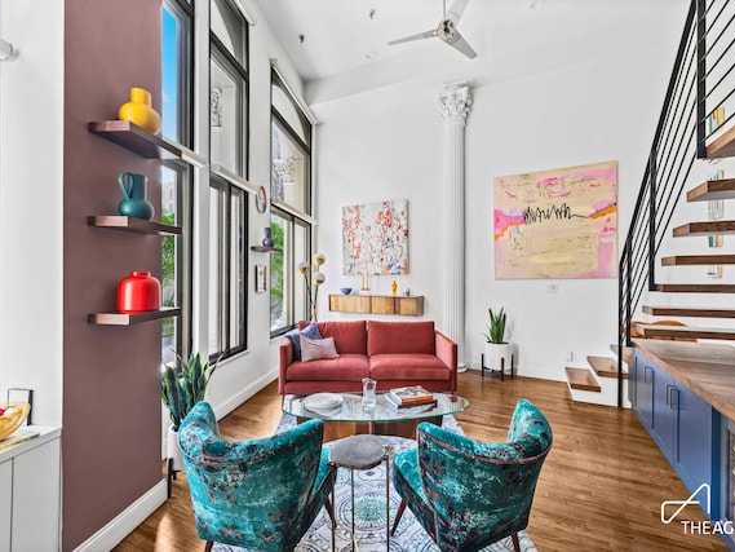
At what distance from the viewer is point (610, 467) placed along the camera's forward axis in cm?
248

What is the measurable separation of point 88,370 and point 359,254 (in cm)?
441

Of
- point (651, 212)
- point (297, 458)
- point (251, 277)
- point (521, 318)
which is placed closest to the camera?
point (297, 458)

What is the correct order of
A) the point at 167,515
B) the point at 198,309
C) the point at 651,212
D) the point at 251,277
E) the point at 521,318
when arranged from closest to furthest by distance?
the point at 167,515, the point at 651,212, the point at 198,309, the point at 251,277, the point at 521,318

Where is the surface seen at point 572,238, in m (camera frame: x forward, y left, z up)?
(4.50, -2.58, 0.47)

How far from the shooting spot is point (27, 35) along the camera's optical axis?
5.44 ft

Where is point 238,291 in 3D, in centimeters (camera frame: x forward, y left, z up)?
(394, 136, -16)

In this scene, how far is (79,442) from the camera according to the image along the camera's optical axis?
5.60 feet

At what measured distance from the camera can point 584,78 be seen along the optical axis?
4.45m

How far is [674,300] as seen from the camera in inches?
148

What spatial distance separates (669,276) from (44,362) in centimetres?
517

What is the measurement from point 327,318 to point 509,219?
3212 millimetres

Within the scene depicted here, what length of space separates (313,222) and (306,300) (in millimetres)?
1280

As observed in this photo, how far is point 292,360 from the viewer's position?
12.4 ft

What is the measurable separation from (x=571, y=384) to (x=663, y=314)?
1703 mm

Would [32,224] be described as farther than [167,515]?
No

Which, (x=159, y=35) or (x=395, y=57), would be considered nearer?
(x=159, y=35)

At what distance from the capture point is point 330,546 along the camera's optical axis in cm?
180

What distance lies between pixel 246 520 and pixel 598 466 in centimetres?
237

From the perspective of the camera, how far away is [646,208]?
3756 mm

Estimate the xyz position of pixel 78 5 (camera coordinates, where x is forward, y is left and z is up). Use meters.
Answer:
(1.70, 1.29, 1.21)

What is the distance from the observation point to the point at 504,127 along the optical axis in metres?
4.93

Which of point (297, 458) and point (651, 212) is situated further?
point (651, 212)
